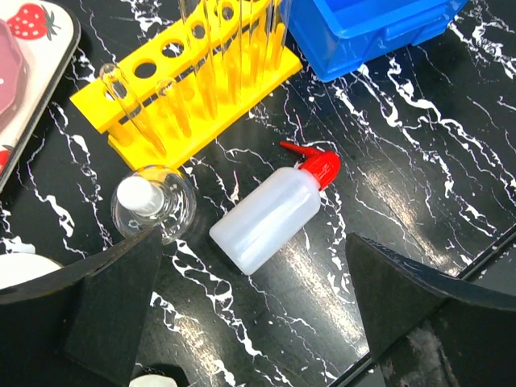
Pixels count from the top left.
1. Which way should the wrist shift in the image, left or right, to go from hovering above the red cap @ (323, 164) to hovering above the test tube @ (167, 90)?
left
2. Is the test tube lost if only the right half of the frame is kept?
yes
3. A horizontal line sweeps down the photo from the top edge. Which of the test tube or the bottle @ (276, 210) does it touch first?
the test tube
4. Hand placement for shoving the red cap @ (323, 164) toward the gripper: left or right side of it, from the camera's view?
right
